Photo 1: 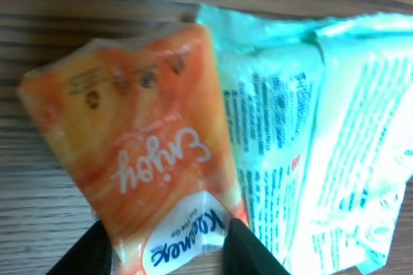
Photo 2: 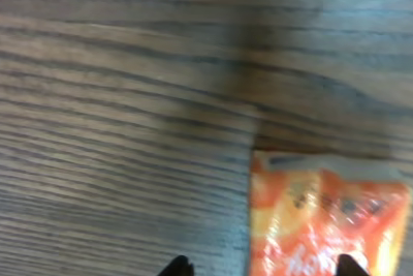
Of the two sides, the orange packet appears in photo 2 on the right.
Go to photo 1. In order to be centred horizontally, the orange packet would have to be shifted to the right.
